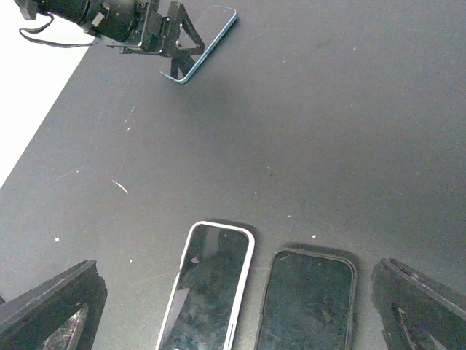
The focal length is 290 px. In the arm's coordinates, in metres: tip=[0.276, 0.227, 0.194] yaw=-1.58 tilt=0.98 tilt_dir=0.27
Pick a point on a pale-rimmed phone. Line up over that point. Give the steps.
Pale-rimmed phone: pixel (204, 302)
Where the gripper would land: (320, 302)
Error right in the picture ≈ -0.110 m
Error up in the picture ≈ 0.002 m
Picture right, in the arm's axes = (cos(yaw), sin(yaw)) = (cos(-1.58), sin(-1.58)) = (-0.009, -1.000)
Picture up, in the arm's axes = (-sin(yaw), cos(yaw)) = (1.000, -0.009)
Move = error right * picture right + error up * picture up = -0.110 * (-0.009, -1.000) + 0.002 * (1.000, -0.009) = (0.003, 0.110) m
New position = tip + move = (0.276, 0.227) + (0.003, 0.110) = (0.279, 0.337) m
Length of the move = sqrt(0.003^2 + 0.110^2) = 0.110 m
Lined up to begin with (within 0.02 m)? 0.110 >= 0.02, so no
